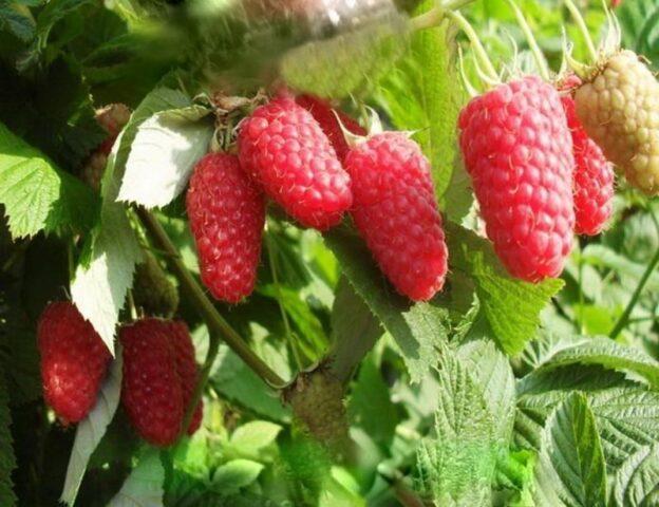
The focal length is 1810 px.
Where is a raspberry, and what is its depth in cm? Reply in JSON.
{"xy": [523, 175], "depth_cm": 35.3}
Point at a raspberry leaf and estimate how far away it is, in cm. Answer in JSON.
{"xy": [115, 232], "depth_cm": 39.7}
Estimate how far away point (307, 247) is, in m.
0.579
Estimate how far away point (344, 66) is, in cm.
35.5
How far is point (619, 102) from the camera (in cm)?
36.5
